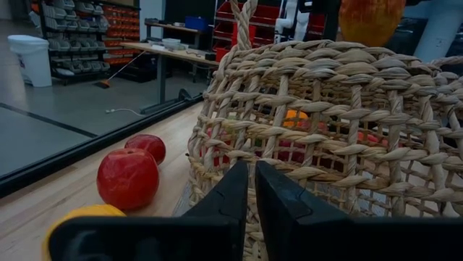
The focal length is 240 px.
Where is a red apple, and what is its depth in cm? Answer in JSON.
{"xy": [127, 177], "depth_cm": 28.4}
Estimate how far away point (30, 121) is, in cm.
205.1
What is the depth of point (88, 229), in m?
0.034
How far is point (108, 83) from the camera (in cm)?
338.1
